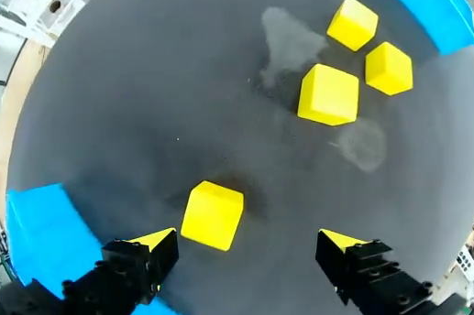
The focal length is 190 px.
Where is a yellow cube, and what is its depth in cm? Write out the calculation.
Location: (214, 207)
Edge pixels: (187, 206), (237, 223)
Size in pixels = sqrt((237 - 187)**2 + (223 - 206)**2) = 53 px
Physical size ~ 3.0 cm
Depth = focal length * physical size / size in pixels = 190 * 3.0 / 53 = 10.8 cm
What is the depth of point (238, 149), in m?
0.131
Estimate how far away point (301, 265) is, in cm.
13.7
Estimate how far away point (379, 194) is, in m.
0.135
